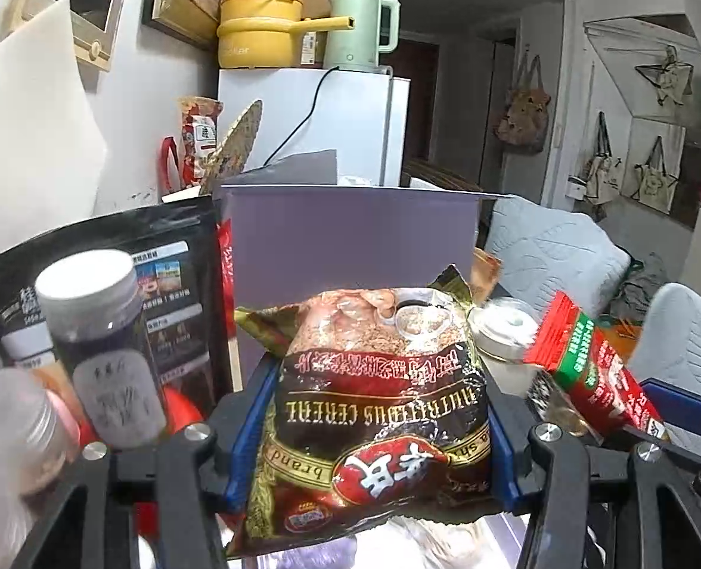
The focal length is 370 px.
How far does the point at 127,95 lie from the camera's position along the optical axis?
18.68 inches

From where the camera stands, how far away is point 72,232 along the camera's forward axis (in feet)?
0.689

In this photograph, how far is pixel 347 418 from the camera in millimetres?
80

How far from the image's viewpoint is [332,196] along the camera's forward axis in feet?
0.945

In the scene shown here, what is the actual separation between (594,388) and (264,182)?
49.4cm

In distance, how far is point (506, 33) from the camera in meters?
2.124

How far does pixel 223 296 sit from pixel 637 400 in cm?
31.3

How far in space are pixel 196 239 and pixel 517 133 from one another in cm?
220.8

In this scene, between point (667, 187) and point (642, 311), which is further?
point (667, 187)

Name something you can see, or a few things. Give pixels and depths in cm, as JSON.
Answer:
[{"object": "open lilac box", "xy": [347, 244], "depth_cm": 30.3}, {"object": "black pouch", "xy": [198, 270], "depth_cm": 29.0}, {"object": "brown cereal bag", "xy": [377, 399], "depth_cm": 8.3}, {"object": "red packet", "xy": [591, 369], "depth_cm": 10.9}]

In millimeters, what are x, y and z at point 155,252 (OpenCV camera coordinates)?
(-155, -24, 262)

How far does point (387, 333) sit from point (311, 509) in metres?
0.048

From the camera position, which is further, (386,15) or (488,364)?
(386,15)

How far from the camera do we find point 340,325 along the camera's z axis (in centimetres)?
9.5

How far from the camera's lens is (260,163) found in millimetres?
901

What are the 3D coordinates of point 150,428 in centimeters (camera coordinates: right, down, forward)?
(-11.6, 8.4, 17.8)

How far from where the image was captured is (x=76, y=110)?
0.306 metres

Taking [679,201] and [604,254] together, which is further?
[679,201]
